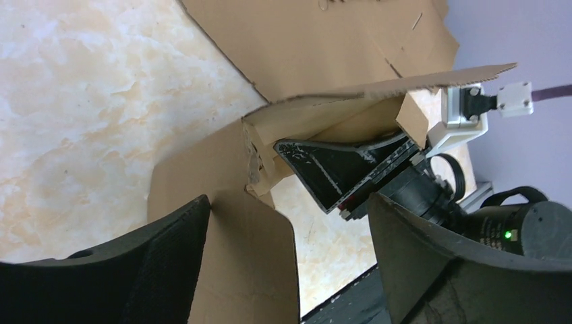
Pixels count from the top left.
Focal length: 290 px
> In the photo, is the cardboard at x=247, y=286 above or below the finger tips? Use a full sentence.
In the photo, the cardboard at x=247, y=286 is below the finger tips.
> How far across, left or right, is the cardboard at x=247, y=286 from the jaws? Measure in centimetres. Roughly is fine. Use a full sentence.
The left-right offset of the cardboard at x=247, y=286 with respect to the end effector is 2 centimeters left.
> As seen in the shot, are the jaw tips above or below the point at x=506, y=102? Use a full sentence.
In the shot, the jaw tips are below the point at x=506, y=102.
